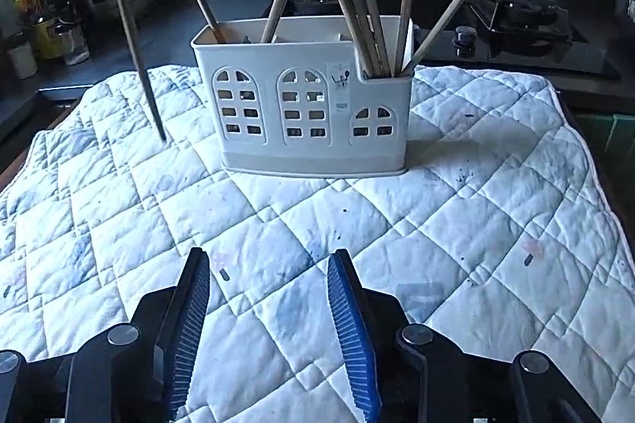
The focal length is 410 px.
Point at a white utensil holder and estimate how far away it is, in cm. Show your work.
Location: (293, 105)
Endpoints: (209, 99), (410, 94)
Apparent span = √((410 − 209)² + (99 − 94)²) = 201 px
Real span ≈ 18.5 cm
Distance = focal length × real span ÷ apparent span = 410 × 18.5 ÷ 201 = 37.7 cm
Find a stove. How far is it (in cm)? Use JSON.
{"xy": [501, 27], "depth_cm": 68.4}
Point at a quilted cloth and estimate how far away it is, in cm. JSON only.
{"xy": [497, 241], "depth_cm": 30.0}
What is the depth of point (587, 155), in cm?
34.5
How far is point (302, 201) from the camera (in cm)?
37.8
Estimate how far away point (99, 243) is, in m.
0.365
